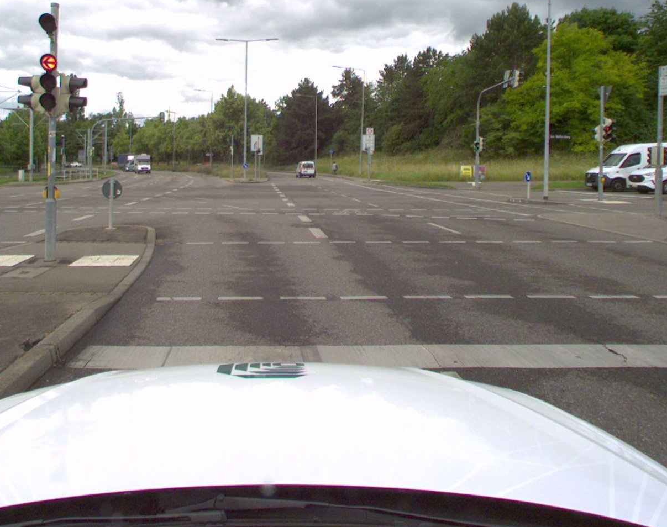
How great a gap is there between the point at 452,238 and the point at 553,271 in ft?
10.6

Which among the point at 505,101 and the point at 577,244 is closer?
the point at 577,244

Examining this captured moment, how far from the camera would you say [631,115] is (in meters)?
47.9

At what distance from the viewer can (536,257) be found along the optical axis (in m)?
9.09

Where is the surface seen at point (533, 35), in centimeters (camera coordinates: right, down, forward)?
(1895, -2157, 5173)

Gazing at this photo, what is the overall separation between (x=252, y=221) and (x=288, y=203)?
24.2 feet

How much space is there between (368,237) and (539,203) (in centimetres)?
1217

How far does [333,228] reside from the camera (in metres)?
12.3

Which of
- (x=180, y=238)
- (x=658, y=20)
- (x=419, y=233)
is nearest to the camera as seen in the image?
(x=180, y=238)

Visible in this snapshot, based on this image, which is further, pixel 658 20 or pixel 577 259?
pixel 658 20

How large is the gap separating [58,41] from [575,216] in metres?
13.3

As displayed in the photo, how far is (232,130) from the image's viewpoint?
2321 inches

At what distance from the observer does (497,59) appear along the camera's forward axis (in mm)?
51867

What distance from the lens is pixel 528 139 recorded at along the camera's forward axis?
50655mm

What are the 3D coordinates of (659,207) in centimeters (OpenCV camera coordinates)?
(1031, -194, 1902)

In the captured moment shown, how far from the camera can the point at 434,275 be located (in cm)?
752

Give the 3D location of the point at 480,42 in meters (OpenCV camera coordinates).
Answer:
(14.47, -21.67, 53.14)

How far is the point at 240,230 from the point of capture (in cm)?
1174

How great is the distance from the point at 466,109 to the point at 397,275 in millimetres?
54628

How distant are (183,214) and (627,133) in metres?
44.6

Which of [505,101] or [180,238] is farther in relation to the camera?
[505,101]

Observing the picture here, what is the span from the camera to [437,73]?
58905mm

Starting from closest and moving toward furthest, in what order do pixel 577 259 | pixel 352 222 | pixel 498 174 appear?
pixel 577 259, pixel 352 222, pixel 498 174
